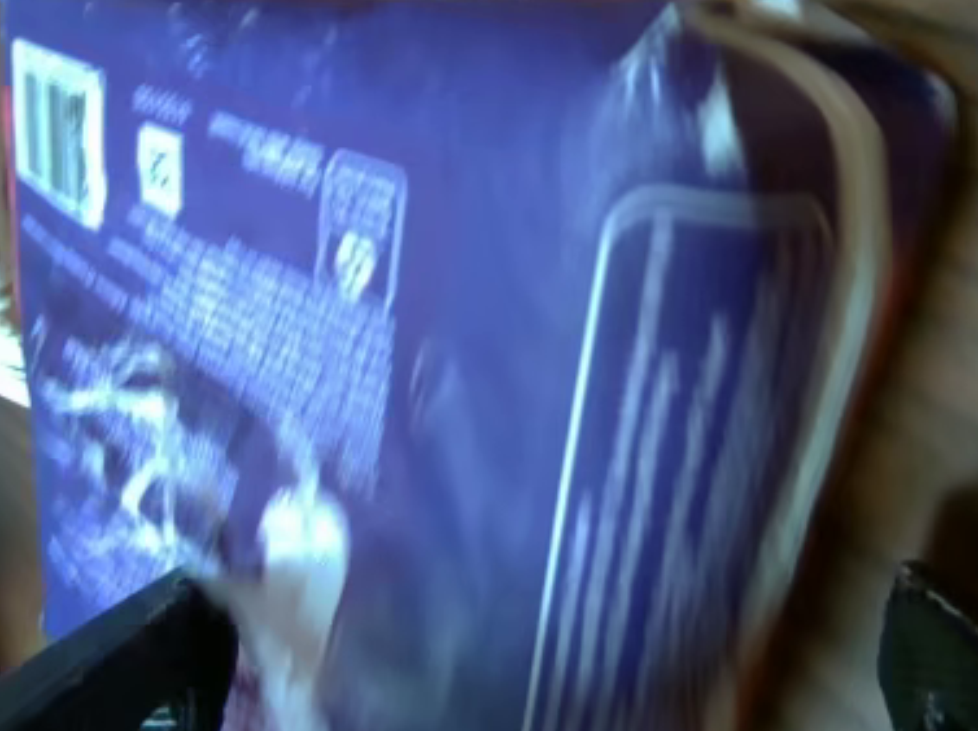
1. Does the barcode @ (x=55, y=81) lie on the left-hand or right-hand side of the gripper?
left
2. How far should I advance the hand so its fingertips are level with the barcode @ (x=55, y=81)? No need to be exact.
4 cm
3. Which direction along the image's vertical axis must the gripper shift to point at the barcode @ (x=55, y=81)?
up
